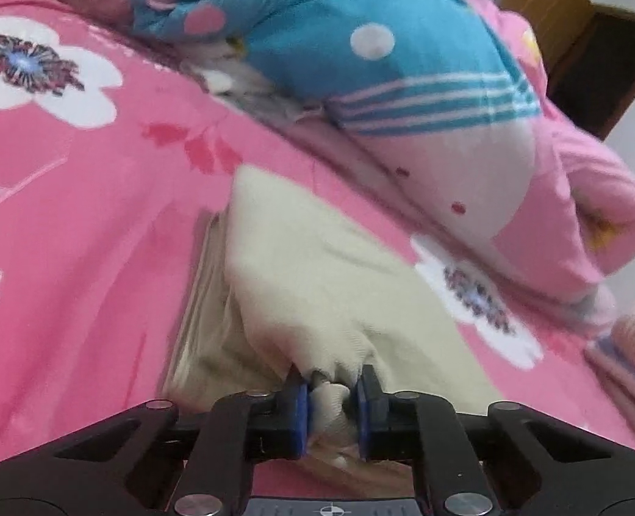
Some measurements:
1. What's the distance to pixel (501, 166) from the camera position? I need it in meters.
~0.55 m.
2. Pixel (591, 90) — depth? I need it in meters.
~2.17 m.
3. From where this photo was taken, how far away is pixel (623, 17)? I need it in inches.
~81 in.
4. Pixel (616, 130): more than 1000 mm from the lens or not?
Yes.
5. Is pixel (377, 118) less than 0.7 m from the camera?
Yes.
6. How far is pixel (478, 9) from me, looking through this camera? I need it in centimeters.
~70 cm.
